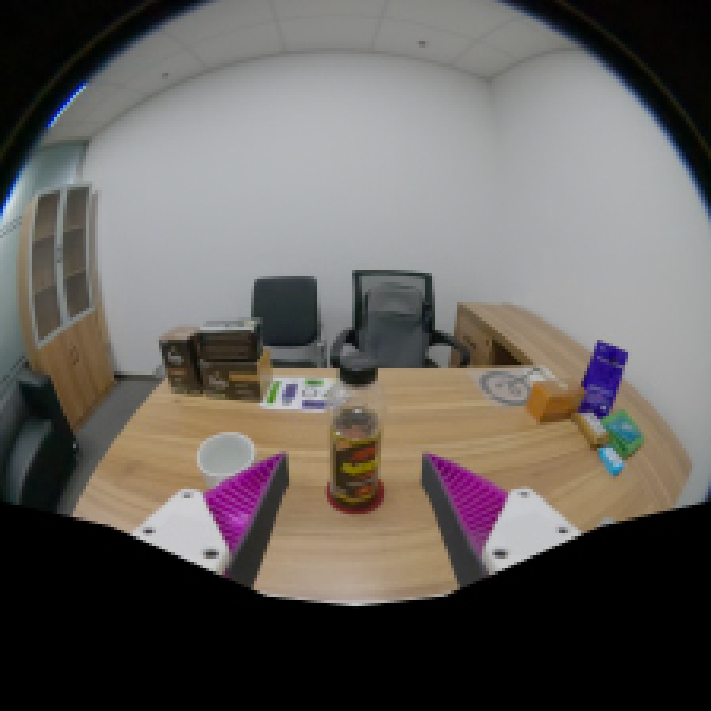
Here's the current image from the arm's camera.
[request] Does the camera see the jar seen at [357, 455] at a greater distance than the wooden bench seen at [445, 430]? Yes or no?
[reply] no
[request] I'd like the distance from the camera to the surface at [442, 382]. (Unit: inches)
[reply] 27.2 in
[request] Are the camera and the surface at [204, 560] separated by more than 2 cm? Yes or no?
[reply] yes
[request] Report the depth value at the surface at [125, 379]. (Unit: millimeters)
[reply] 1908 mm
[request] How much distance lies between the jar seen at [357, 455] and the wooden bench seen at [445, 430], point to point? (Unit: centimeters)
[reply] 29.2 cm
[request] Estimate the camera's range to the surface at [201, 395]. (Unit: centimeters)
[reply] 59.8 cm
